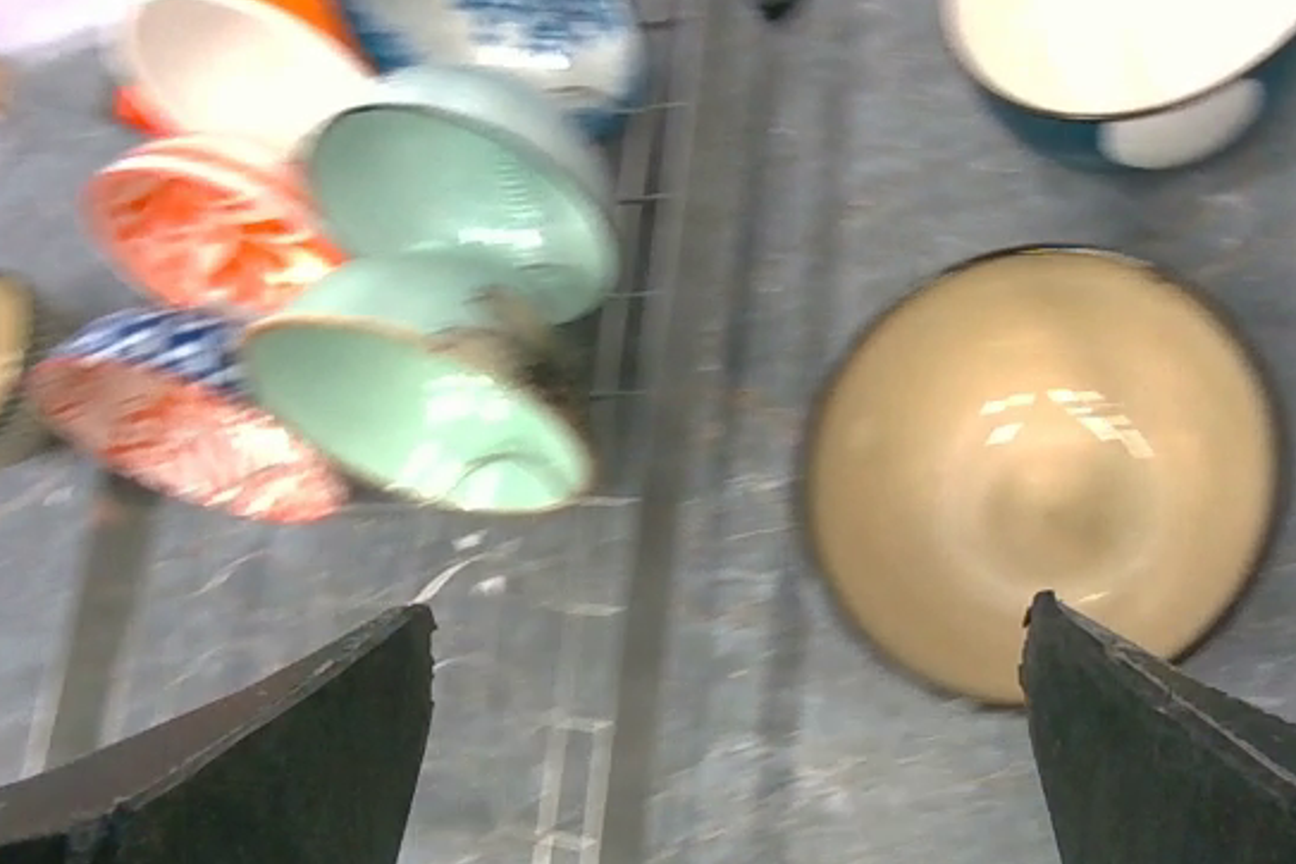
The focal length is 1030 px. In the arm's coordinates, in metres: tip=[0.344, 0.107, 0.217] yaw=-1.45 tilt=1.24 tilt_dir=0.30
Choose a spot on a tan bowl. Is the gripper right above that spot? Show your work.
Tan bowl: pixel (1048, 433)
Going straight down, the gripper lands at: (974, 718)
Gap right in the picture ≈ 0.018 m
Gap up in the picture ≈ 0.092 m
Picture right, in the arm's axes = (cos(yaw), sin(yaw)) = (cos(-1.45), sin(-1.45)) = (0.121, -0.993)
Picture up, in the arm's axes = (-sin(yaw), cos(yaw)) = (0.993, 0.121)
Move = gap right × picture right + gap up × picture up = 0.018 × (0.121, -0.993) + 0.092 × (0.993, 0.121) = (0.094, -0.007) m
New position = tip + move = (0.344, 0.107) + (0.094, -0.007) = (0.438, 0.100) m
Length of the move = √(0.094² + (-0.007)²) = 0.094 m
Lined up (within 0.02 m)? 0.094 ≥ 0.02, so no
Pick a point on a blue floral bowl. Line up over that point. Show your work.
Blue floral bowl: pixel (507, 3)
Going straight down, the gripper lands at: (974, 718)
Gap right in the picture ≈ -0.163 m
Gap up in the picture ≈ 0.287 m
Picture right, in the arm's axes = (cos(yaw), sin(yaw)) = (cos(-1.45), sin(-1.45)) = (0.121, -0.993)
Picture up, in the arm's axes = (-sin(yaw), cos(yaw)) = (0.993, 0.121)
Move = gap right × picture right + gap up × picture up = -0.163 × (0.121, -0.993) + 0.287 × (0.993, 0.121) = (0.265, 0.197) m
New position = tip + move = (0.344, 0.107) + (0.265, 0.197) = (0.609, 0.304) m
Length of the move = √(0.265² + 0.197²) = 0.330 m
Already lined up (within 0.02 m)? 0.330 ≥ 0.02, so no
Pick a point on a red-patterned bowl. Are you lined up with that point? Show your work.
Red-patterned bowl: pixel (204, 447)
Going straight down, the gripper lands at: (974, 718)
Gap right in the picture ≈ -0.326 m
Gap up in the picture ≈ 0.130 m
Picture right, in the arm's axes = (cos(yaw), sin(yaw)) = (cos(-1.45), sin(-1.45)) = (0.121, -0.993)
Picture up, in the arm's axes = (-sin(yaw), cos(yaw)) = (0.993, 0.121)
Move = gap right × picture right + gap up × picture up = -0.326 × (0.121, -0.993) + 0.130 × (0.993, 0.121) = (0.090, 0.339) m
New position = tip + move = (0.344, 0.107) + (0.090, 0.339) = (0.434, 0.446) m
Length of the move = √(0.090² + 0.339²) = 0.351 m
Lined up (within 0.02 m)? 0.351 ≥ 0.02, so no
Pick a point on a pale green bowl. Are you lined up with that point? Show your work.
Pale green bowl: pixel (457, 428)
Going straight down, the gripper lands at: (974, 718)
Gap right in the picture ≈ -0.186 m
Gap up in the picture ≈ 0.115 m
Picture right, in the arm's axes = (cos(yaw), sin(yaw)) = (cos(-1.45), sin(-1.45)) = (0.121, -0.993)
Picture up, in the arm's axes = (-sin(yaw), cos(yaw)) = (0.993, 0.121)
Move = gap right × picture right + gap up × picture up = -0.186 × (0.121, -0.993) + 0.115 × (0.993, 0.121) = (0.092, 0.199) m
New position = tip + move = (0.344, 0.107) + (0.092, 0.199) = (0.436, 0.306) m
Length of the move = √(0.092² + 0.199²) = 0.219 m
Lined up (within 0.02 m)? 0.219 ≥ 0.02, so no
